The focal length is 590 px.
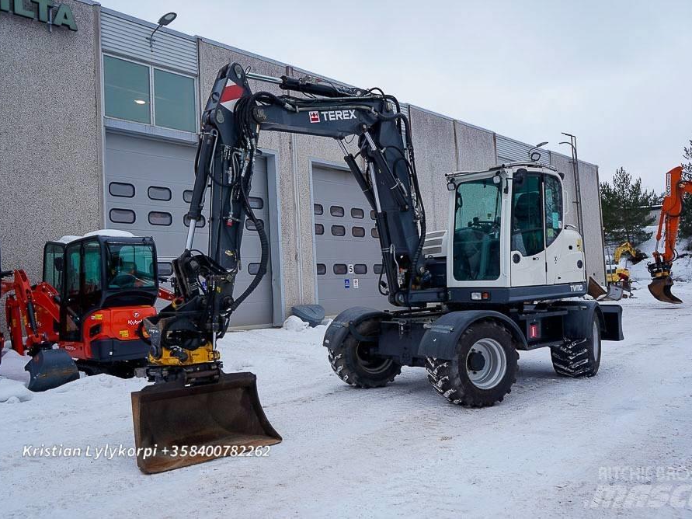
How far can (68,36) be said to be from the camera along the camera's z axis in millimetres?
12652

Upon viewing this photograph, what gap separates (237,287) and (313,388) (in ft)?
25.8

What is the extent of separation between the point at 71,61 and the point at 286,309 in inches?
308

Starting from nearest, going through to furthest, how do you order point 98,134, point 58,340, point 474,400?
point 474,400, point 58,340, point 98,134

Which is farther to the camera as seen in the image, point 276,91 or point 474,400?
point 276,91

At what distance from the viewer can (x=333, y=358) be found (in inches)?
301

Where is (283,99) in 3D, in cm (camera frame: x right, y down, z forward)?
(-67, -172, 635)

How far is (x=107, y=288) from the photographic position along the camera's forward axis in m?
10.0

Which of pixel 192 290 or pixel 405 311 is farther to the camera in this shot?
pixel 405 311

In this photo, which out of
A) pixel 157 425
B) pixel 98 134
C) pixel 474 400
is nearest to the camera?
pixel 157 425

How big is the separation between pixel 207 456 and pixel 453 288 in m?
4.06

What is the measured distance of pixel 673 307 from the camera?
841 inches

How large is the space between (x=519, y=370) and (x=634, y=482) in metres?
4.94

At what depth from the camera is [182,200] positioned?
1467 centimetres

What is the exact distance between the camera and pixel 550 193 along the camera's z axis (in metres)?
7.88

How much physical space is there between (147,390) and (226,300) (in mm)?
1064

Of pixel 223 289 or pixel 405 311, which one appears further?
pixel 405 311

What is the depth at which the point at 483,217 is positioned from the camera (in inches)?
300

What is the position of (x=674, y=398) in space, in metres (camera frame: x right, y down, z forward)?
(3.72, 1.57, 6.59)

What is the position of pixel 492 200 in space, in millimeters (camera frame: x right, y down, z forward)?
(1894, -756, 7549)

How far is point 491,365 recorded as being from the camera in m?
6.89

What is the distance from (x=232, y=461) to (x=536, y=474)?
7.81 feet

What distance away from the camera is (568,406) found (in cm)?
641
